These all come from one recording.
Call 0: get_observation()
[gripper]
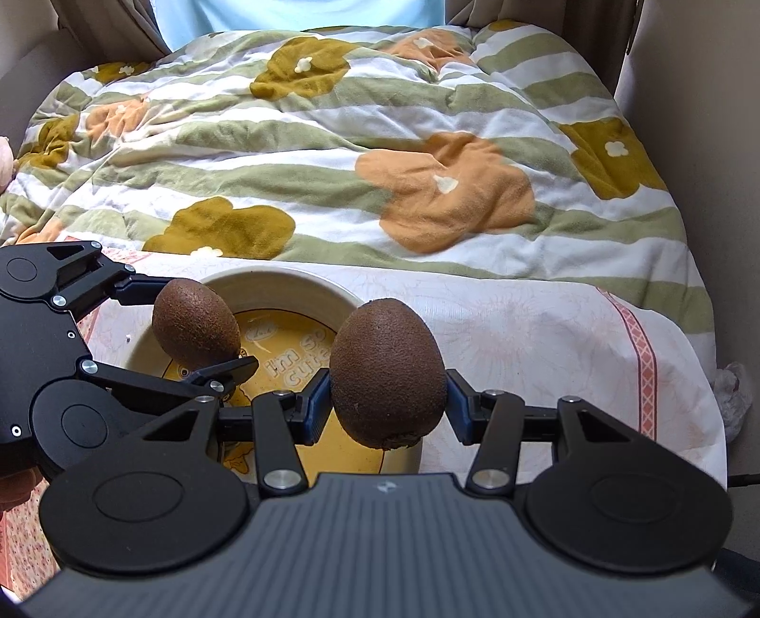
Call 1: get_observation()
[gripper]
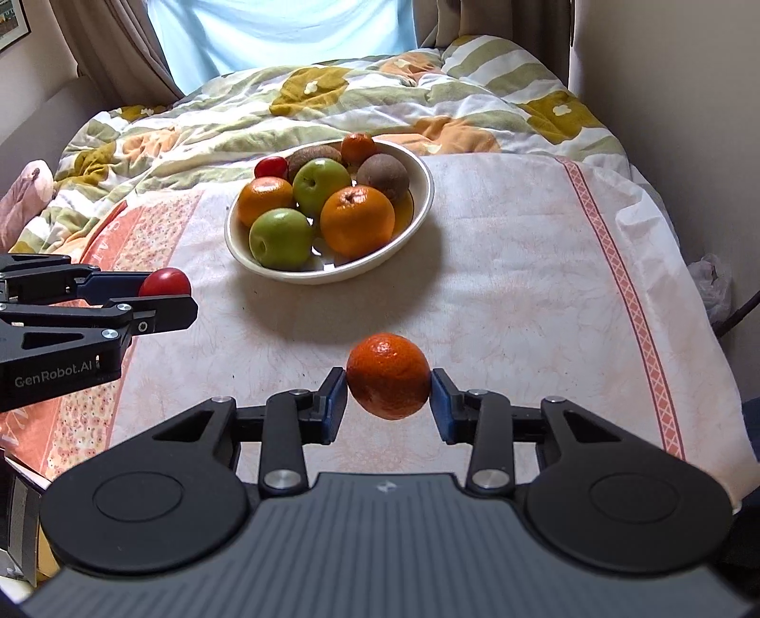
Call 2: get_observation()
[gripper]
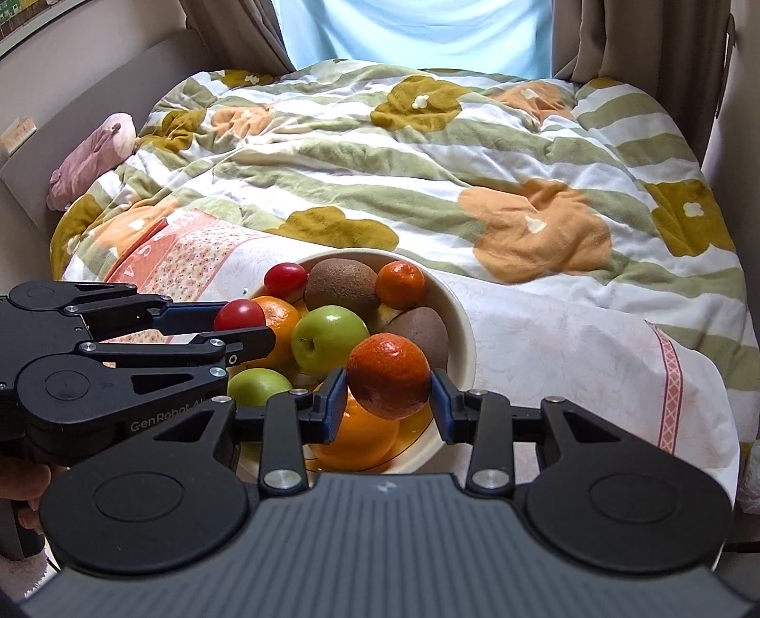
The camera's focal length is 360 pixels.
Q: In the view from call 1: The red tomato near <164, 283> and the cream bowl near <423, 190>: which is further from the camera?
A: The cream bowl.
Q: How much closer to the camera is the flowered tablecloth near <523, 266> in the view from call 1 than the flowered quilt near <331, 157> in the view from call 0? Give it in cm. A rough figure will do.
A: 27 centimetres.
